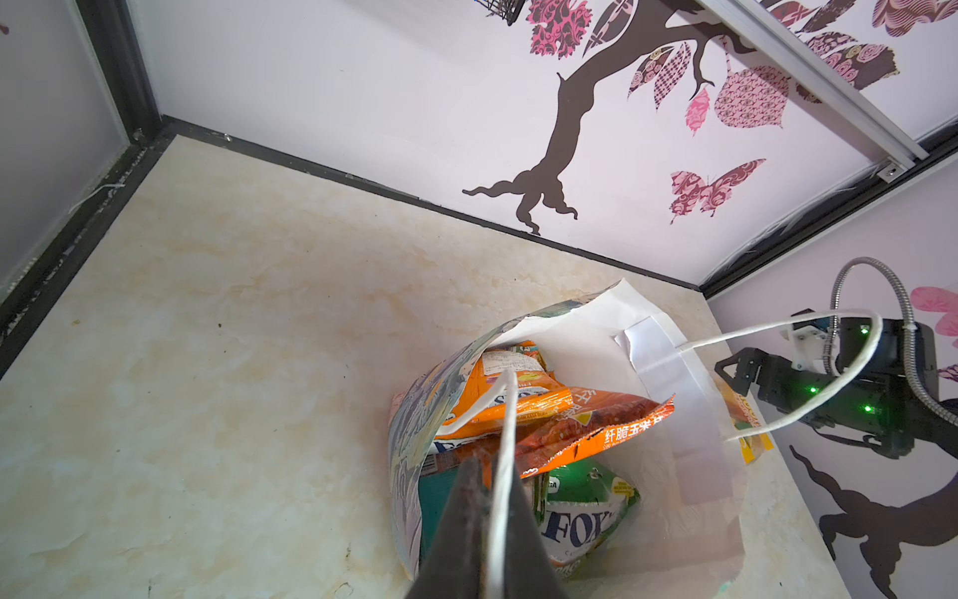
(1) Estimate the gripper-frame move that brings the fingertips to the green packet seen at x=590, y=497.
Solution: Right by 7.6 cm, down by 14.2 cm, forward by 8.5 cm
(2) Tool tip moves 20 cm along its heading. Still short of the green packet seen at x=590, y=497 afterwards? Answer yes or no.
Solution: No
